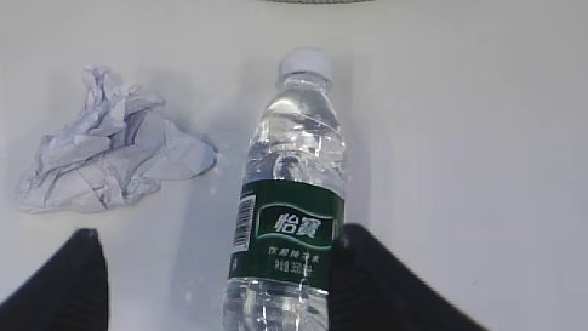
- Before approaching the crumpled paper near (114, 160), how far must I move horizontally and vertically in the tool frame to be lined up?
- left 5.9 centimeters, down 10.6 centimeters
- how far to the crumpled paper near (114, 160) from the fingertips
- 26.3 centimeters
